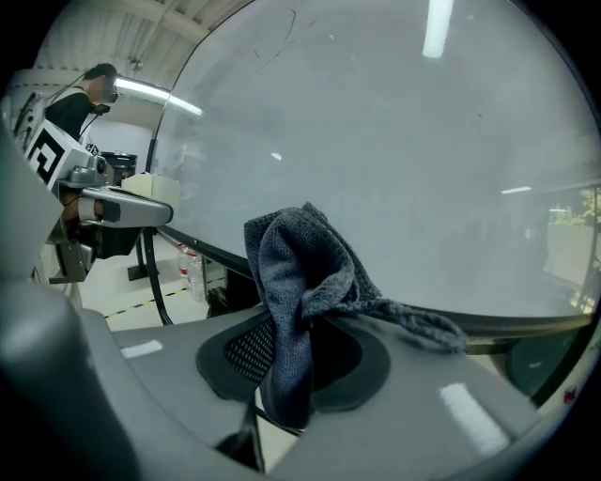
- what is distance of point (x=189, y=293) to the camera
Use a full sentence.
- From the lens, point (x=189, y=293) is about 100 cm away.
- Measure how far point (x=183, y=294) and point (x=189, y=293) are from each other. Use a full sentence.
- The segment joining point (x=183, y=294) and point (x=189, y=293) has a length of 5 cm.
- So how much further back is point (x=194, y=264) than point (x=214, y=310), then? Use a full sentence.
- The depth gap between point (x=214, y=310) and the farther point (x=194, y=264) is 20 cm.
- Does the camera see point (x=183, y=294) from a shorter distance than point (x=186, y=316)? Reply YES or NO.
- NO
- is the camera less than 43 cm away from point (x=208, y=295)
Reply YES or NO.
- NO
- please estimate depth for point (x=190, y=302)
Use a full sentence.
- The scene depth at point (x=190, y=302) is 91 cm.
